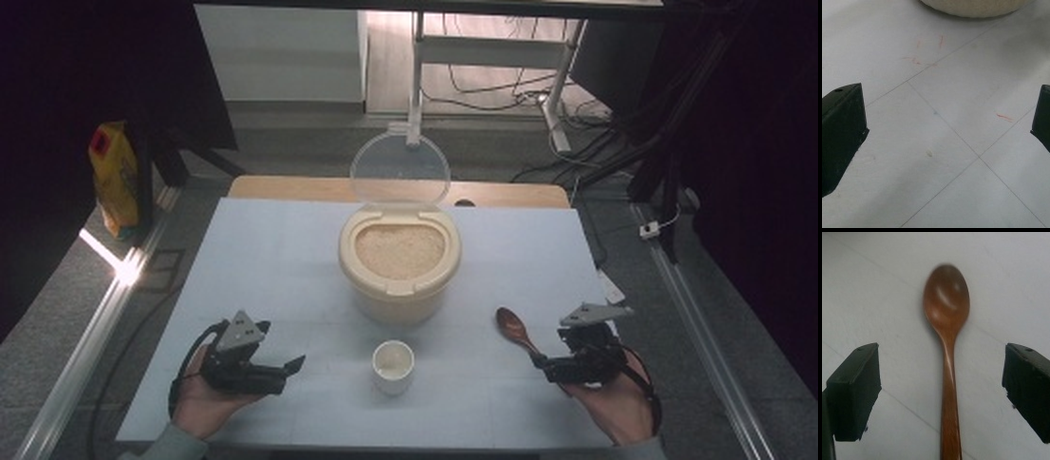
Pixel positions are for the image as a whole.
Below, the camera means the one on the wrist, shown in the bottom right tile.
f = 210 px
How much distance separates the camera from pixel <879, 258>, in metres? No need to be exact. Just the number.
0.20
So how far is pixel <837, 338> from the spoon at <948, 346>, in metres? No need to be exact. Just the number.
0.10
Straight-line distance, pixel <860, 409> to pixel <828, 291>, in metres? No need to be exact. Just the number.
0.16
